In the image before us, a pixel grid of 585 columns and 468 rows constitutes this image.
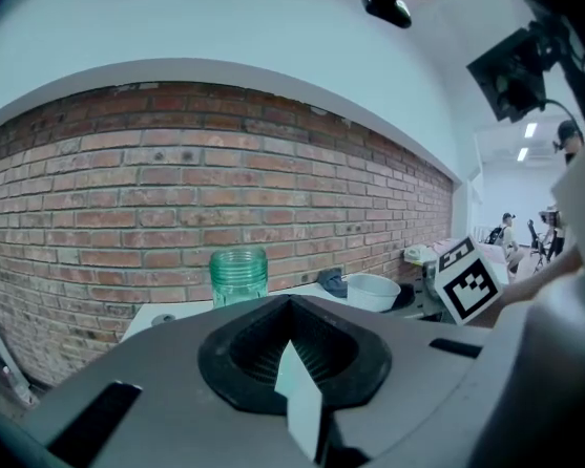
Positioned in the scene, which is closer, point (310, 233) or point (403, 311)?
point (403, 311)

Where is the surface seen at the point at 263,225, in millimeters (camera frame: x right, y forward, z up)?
(-90, 477, 27)

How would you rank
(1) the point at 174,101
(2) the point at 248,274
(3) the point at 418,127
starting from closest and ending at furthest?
(2) the point at 248,274 < (1) the point at 174,101 < (3) the point at 418,127

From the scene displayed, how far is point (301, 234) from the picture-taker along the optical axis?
1.776 feet

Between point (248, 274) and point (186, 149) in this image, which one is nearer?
point (248, 274)

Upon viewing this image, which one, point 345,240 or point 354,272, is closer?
point 345,240

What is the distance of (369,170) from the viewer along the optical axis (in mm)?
647

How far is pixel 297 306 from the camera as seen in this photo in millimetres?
97

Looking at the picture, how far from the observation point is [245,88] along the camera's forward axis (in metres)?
0.373

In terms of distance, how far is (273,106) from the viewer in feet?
1.394

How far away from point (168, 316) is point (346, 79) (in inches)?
35.44

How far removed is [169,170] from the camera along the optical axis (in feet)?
1.108

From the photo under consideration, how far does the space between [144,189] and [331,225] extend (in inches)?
24.19

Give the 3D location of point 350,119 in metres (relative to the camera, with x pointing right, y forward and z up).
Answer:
(0.230, 0.506, 0.443)

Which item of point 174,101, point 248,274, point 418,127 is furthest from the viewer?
point 418,127

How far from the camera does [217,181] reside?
400 millimetres

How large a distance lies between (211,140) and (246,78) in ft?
0.656

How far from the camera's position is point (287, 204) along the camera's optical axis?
19.73 inches

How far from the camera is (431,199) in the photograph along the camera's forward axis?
101.4cm

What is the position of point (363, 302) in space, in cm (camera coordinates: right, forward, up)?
(9.4, 19.3, -9.2)

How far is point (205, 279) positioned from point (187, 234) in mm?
142

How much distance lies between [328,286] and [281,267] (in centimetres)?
17.2

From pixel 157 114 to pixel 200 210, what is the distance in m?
0.316
